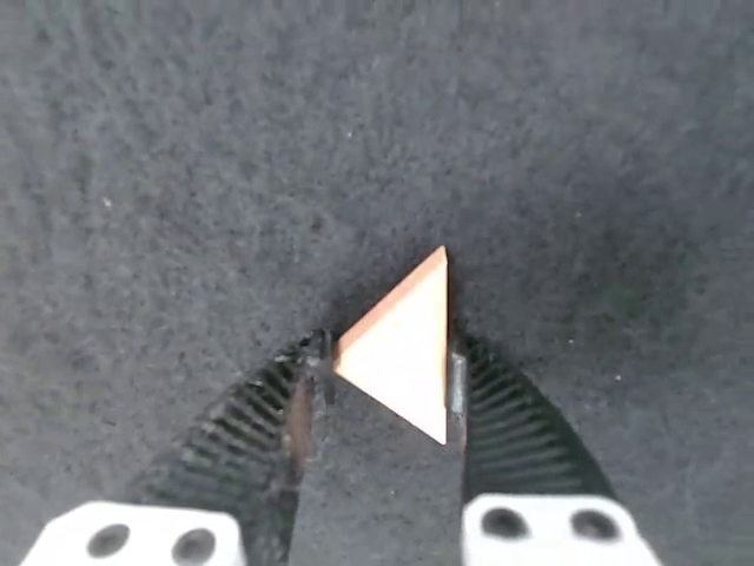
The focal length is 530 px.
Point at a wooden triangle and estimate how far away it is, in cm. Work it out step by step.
Pixel: (407, 353)
Opposite edges: (337, 345), (447, 345)
Span in pixels = 447 − 337 = 110 px
Physical span ≈ 2.3 cm
Depth = focal length × physical span ÷ span in pixels = 530 × 2.3 ÷ 110 = 11.1 cm
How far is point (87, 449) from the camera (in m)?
0.14
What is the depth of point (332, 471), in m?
0.14
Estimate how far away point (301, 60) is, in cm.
8.7
